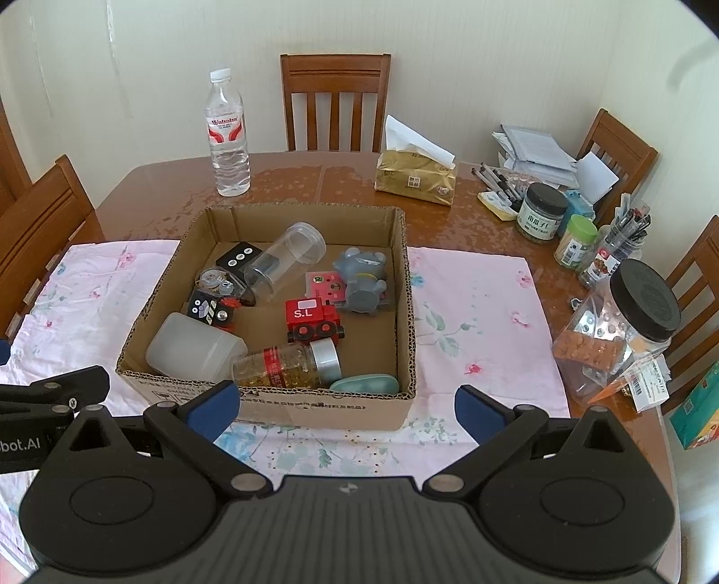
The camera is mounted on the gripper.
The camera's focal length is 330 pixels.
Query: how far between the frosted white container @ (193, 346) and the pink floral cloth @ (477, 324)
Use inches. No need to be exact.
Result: 12 inches
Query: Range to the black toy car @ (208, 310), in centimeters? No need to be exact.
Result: 29 centimeters
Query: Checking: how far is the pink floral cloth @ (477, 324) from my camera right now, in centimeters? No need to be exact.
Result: 37 centimeters
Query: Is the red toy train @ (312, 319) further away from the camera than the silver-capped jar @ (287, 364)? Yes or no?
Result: Yes
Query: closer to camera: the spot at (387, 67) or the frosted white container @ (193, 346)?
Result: The frosted white container @ (193, 346)
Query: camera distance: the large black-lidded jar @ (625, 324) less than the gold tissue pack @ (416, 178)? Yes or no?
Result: Yes
